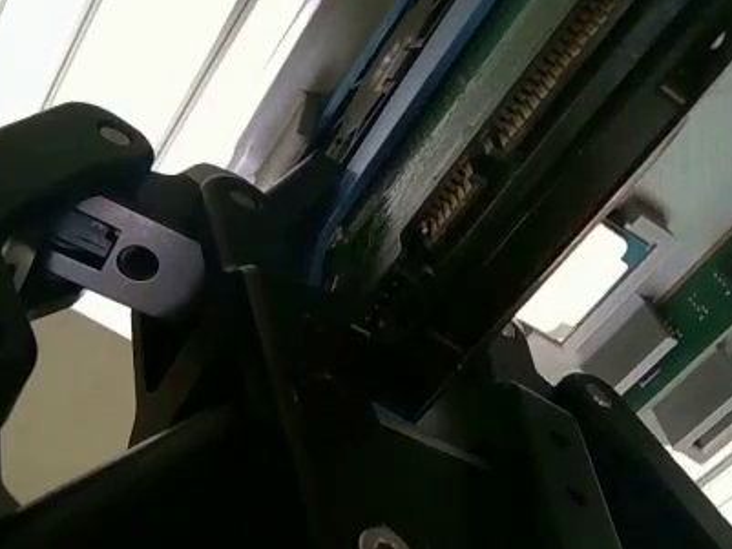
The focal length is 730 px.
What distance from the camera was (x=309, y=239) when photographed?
0.438 feet

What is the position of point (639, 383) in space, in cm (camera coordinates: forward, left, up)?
(25.7, -9.5, -3.8)

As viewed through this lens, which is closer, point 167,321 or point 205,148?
point 167,321

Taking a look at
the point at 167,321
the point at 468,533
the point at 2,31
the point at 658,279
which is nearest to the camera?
the point at 468,533

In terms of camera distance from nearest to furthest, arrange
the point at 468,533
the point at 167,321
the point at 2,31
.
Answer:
the point at 468,533 → the point at 167,321 → the point at 2,31

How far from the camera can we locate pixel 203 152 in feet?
0.784

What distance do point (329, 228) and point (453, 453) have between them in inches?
2.14

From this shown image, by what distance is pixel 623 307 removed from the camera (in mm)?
248

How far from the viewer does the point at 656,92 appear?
0.306ft

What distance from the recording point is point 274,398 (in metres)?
0.079

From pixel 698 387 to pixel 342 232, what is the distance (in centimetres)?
18.0

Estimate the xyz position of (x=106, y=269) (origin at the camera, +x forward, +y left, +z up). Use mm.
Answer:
(102, 37, 1)

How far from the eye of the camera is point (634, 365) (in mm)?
256

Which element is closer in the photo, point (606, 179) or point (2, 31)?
point (606, 179)

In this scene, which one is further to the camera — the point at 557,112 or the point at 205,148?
the point at 205,148

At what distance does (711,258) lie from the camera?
24.3 cm

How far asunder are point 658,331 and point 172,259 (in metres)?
0.193

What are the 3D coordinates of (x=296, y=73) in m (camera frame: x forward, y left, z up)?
(0.216, 0.021, 0.061)

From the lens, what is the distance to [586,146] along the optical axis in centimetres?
9.7

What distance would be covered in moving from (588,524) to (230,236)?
0.200 ft

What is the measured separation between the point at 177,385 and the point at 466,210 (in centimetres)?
4.6

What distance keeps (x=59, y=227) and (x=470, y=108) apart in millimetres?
63

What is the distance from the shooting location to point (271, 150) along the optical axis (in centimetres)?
22.9
